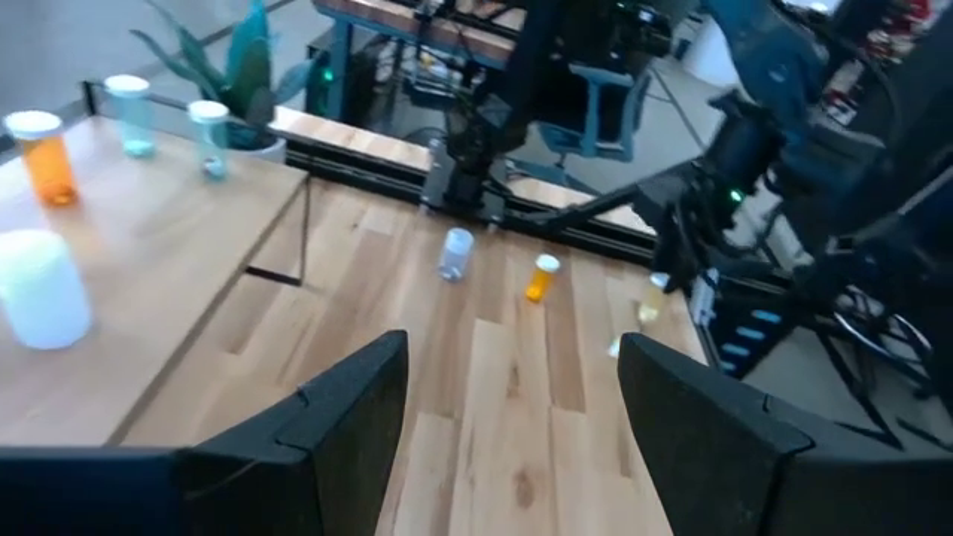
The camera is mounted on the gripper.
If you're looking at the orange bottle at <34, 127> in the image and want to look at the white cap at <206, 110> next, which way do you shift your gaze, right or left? right
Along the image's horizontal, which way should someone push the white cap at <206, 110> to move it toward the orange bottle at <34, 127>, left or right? left
